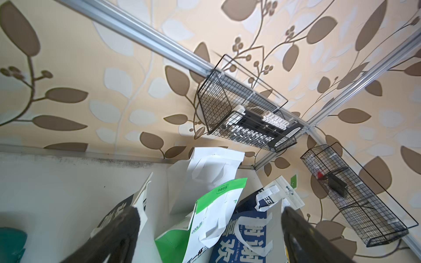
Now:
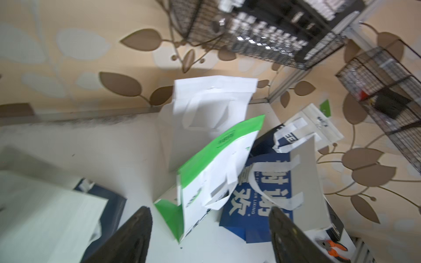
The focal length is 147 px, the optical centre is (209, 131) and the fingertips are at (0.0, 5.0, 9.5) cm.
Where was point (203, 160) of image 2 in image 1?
[208, 199]
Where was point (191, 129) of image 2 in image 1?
[196, 180]
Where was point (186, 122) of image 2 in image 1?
[194, 175]
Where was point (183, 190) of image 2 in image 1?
[194, 215]
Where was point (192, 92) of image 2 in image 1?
[202, 155]
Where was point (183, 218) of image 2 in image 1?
[186, 244]
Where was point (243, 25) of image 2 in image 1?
[237, 129]
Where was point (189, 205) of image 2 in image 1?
[193, 232]
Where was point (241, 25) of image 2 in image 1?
[236, 129]
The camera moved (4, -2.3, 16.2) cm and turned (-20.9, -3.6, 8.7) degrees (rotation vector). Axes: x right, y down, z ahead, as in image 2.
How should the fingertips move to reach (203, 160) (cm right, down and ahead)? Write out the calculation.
Match in image 1: (208, 199)
Lens distortion: small, but non-square pixels can throw off triangulation
Depth ≈ 19.8 cm
Right of the camera ≈ -0.9 cm
Down from the camera ≈ 3.7 cm
From the fingertips = (right, down, depth) − fingertips = (-0.9, 3.7, 19.8) − (0.0, 5.0, 9.5) = (-0.9, -1.3, 10.3) cm
Between the fingers? no
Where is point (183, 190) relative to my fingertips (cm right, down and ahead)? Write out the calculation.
Match in image 1: (194, 215)
Lens distortion: small, but non-square pixels can throw off triangulation
Depth ≈ 19.0 cm
Right of the camera ≈ -3.4 cm
Down from the camera ≈ 7.1 cm
From the fingertips = (right, down, depth) − fingertips = (-3.4, 7.1, 19.0) − (0.0, 5.0, 9.5) = (-3.4, 2.1, 9.5) cm
Between the fingers? no
